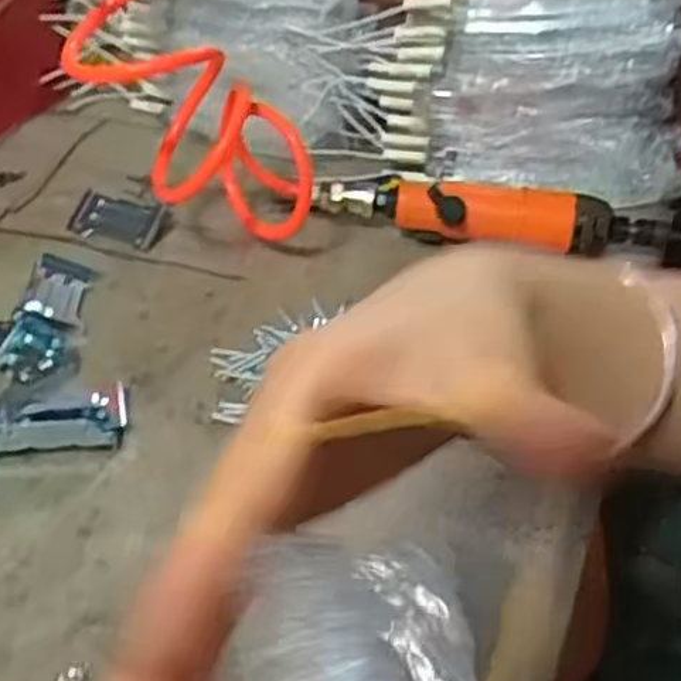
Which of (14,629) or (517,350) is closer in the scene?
(517,350)

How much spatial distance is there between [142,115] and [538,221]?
340 millimetres

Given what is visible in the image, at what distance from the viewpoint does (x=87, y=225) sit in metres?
0.618

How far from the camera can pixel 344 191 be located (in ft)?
2.043

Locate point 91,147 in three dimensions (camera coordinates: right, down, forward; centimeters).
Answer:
(-19.0, -14.7, 72.7)

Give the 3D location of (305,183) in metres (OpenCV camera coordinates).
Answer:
(-0.021, -0.095, 0.566)

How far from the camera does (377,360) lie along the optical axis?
0.233 metres

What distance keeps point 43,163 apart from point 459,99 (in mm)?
310

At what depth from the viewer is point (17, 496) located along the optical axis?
0.443 m

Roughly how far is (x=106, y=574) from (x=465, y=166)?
392mm

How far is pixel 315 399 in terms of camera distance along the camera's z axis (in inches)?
8.85

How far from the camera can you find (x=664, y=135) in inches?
25.46

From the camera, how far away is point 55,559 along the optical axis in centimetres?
41.3

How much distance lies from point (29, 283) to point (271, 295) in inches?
5.56

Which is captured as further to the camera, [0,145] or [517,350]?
[0,145]

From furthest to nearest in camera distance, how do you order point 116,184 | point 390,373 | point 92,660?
1. point 116,184
2. point 92,660
3. point 390,373

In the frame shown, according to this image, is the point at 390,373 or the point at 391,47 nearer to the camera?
the point at 390,373

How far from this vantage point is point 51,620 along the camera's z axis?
0.388 meters

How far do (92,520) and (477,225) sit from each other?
314 mm

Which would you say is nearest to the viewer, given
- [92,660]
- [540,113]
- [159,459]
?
[92,660]

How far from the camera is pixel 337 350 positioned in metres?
0.234

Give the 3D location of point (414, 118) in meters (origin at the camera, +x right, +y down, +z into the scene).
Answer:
(0.052, -0.158, 0.663)

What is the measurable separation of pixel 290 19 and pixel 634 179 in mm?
263
